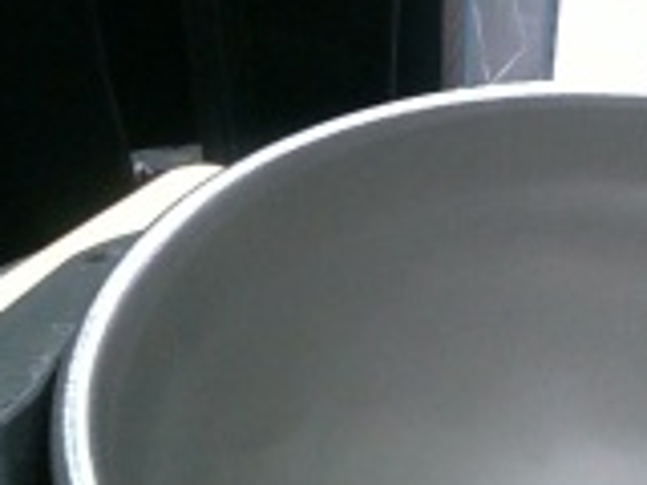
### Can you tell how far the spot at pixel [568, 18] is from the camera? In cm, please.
251.1 cm.

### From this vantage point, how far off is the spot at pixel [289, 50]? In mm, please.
1509 mm.

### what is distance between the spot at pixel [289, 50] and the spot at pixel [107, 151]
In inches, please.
13.0 in.

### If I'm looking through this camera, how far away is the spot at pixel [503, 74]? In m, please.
1.792 m.

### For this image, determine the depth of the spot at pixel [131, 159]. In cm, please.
155.0 cm.

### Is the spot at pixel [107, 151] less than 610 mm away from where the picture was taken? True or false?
False.

